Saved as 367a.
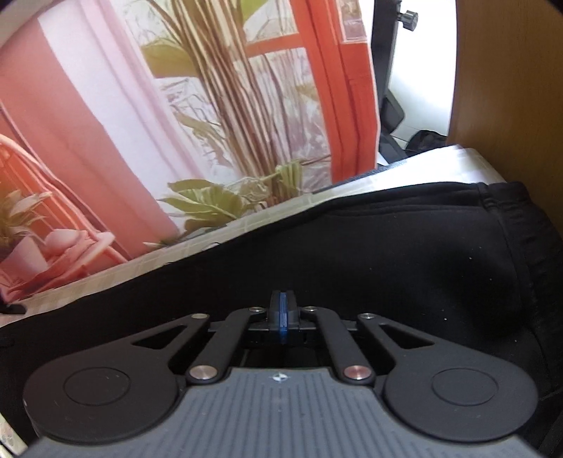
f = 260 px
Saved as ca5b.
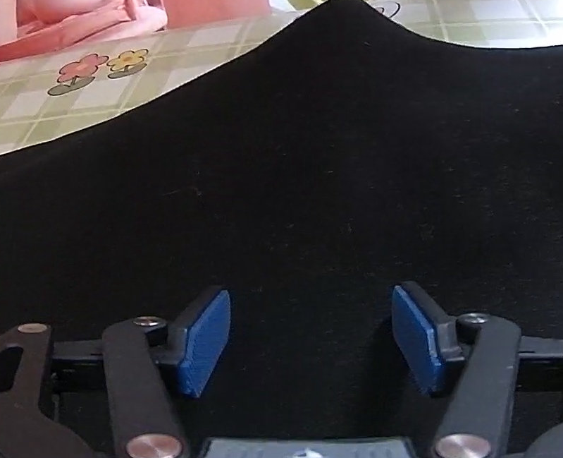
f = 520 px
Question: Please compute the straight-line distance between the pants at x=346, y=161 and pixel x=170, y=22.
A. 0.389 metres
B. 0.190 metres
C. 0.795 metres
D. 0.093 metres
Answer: A.

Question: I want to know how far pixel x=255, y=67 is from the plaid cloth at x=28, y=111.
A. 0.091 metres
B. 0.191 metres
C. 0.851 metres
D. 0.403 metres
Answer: B.

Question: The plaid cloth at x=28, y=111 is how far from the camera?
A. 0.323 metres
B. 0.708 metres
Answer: A.

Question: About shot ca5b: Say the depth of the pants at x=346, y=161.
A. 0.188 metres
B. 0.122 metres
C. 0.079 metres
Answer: A.

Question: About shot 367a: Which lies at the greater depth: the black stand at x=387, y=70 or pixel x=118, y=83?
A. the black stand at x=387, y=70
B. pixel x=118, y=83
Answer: A.

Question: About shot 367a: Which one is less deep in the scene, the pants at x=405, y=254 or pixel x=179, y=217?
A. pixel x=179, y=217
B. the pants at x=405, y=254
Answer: B.

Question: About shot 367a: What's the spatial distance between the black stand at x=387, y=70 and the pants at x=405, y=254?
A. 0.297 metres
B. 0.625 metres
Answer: B.

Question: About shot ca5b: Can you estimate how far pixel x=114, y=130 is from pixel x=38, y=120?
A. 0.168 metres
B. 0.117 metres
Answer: B.

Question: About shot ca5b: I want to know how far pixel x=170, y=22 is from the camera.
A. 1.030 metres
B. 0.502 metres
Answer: B.

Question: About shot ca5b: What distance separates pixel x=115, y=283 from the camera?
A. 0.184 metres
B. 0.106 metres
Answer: A.

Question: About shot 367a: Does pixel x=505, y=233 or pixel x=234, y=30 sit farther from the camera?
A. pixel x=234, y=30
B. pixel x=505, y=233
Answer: A.

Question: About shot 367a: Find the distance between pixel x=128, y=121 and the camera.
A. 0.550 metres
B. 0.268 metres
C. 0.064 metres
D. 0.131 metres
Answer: B.

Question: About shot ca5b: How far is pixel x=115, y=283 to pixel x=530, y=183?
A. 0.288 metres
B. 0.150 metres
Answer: B.

